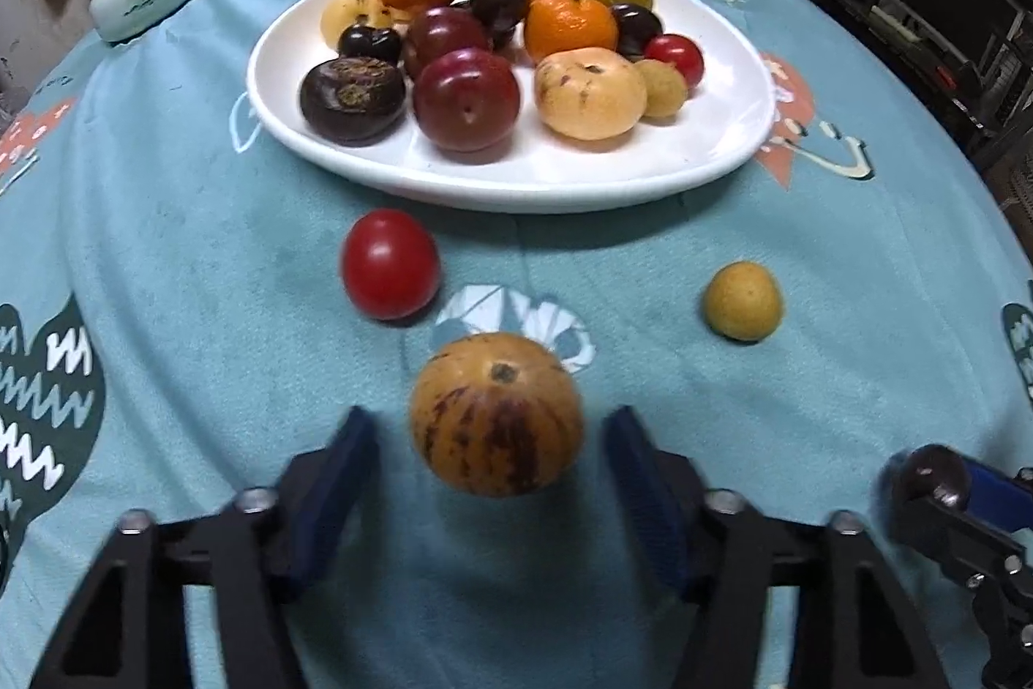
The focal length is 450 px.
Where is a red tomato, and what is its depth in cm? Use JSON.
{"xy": [389, 263], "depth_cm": 12.4}
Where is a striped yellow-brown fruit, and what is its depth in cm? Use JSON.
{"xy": [495, 414], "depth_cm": 9.0}
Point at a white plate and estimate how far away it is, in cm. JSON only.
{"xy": [540, 170], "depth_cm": 16.5}
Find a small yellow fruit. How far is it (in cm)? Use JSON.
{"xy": [743, 305], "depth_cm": 12.1}
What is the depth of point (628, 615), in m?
0.093
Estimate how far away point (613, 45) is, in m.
0.184
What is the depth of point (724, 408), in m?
0.123
